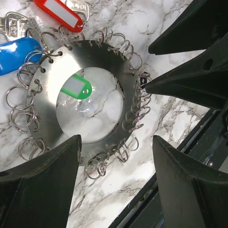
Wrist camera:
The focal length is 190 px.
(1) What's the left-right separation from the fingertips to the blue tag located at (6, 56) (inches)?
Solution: Close to 3.6 inches left.
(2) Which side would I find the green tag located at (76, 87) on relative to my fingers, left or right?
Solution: Left!
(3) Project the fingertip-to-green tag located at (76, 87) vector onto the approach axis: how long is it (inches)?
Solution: Estimated 2.7 inches.
